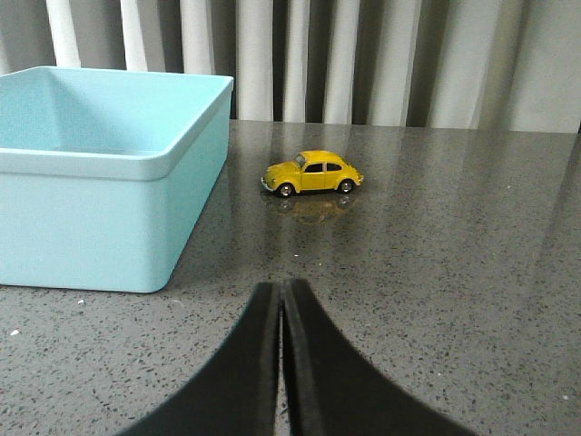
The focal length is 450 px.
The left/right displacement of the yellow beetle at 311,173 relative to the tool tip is three centimetres to the right.
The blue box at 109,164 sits nineteen centimetres from the gripper's fingertips.
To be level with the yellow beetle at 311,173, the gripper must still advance thirty-five centimetres.
